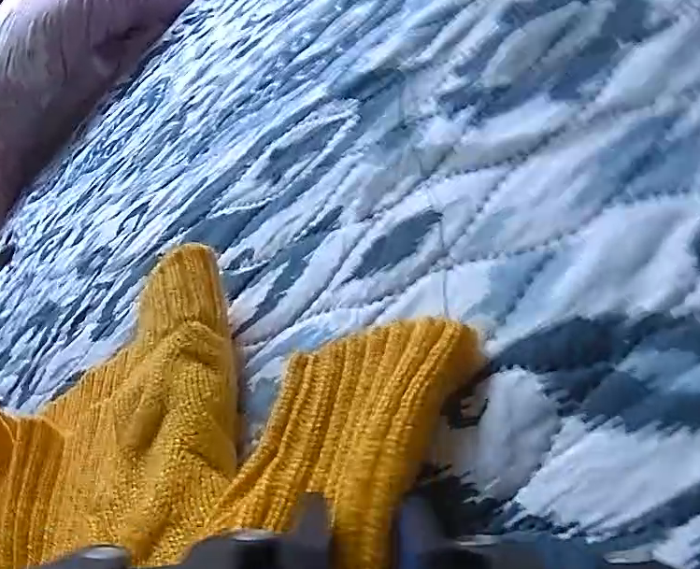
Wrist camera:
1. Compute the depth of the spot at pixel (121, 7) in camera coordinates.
102 cm
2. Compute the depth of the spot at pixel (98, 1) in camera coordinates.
100 cm
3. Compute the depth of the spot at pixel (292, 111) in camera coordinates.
39 cm
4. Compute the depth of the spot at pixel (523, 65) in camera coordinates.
27 cm
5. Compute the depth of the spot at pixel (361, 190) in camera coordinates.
29 cm
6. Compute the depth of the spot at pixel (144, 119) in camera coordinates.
75 cm
